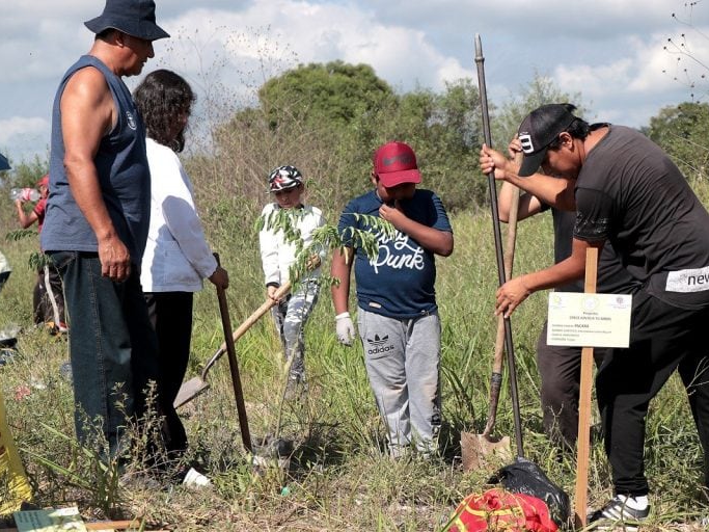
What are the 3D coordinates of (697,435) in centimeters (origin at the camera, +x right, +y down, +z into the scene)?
(179, 89, 484)

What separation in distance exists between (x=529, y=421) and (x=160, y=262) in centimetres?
234

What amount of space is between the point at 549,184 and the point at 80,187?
2113 mm

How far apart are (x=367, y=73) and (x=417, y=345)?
33.9 m

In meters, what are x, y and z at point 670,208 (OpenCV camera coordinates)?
(1.30, -0.24, 3.82)

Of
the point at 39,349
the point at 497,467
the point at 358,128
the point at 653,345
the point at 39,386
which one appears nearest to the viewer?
the point at 653,345

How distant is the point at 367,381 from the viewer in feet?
19.4

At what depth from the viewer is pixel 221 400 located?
487 centimetres

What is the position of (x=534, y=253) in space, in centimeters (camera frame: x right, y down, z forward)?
(176, -13, 908)

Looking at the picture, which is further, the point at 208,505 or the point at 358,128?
the point at 358,128

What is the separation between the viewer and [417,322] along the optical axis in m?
4.73

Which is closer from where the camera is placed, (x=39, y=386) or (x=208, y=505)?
(x=208, y=505)

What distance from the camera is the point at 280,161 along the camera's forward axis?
11.6 m

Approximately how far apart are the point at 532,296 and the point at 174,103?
11.3ft

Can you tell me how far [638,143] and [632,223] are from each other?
0.33 metres

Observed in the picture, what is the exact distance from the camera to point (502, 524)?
136 inches

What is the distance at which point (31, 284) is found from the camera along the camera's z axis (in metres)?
13.3

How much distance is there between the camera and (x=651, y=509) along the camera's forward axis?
409 centimetres

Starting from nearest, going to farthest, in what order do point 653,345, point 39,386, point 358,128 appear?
1. point 653,345
2. point 39,386
3. point 358,128

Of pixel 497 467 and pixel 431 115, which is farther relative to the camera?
pixel 431 115

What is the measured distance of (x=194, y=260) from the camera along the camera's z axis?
452 centimetres

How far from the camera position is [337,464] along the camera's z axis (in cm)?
476

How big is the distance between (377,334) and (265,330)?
9.98ft
